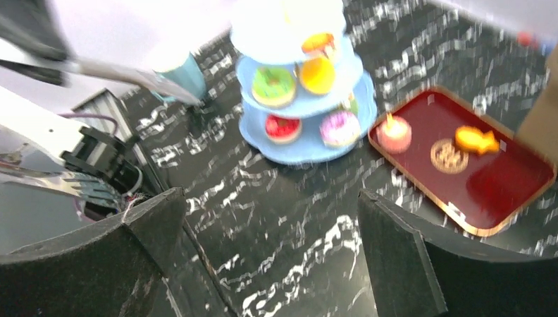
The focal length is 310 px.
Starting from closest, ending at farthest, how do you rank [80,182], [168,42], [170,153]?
[80,182]
[170,153]
[168,42]

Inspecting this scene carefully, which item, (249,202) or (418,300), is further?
(249,202)

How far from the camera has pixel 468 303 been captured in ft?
0.199

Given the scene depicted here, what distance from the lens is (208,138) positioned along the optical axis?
619 mm

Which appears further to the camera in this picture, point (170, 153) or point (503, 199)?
point (170, 153)

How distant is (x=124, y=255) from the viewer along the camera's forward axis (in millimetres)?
93

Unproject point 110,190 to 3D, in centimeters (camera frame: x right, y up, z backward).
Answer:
(-30.4, -5.7, -55.4)

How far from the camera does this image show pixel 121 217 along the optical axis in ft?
0.342

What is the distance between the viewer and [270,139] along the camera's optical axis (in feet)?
1.844

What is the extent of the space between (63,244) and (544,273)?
0.103 m

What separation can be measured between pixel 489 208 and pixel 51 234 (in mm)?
757

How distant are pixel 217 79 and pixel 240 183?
28.3cm

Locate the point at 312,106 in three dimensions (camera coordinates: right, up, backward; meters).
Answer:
(0.051, 0.079, -0.462)

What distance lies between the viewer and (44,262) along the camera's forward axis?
6.3cm

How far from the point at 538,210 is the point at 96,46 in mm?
884

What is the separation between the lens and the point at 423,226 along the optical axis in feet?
0.301

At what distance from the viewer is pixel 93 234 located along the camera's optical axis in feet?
0.287

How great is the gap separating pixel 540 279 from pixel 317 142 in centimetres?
50.0

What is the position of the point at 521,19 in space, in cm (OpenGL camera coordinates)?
(46.9, 26.9, -57.6)

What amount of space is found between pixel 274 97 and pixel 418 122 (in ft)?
0.863

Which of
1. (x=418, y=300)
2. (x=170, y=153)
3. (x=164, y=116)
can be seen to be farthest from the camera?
(x=164, y=116)

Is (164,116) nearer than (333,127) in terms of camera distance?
No

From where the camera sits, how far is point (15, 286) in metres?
0.056
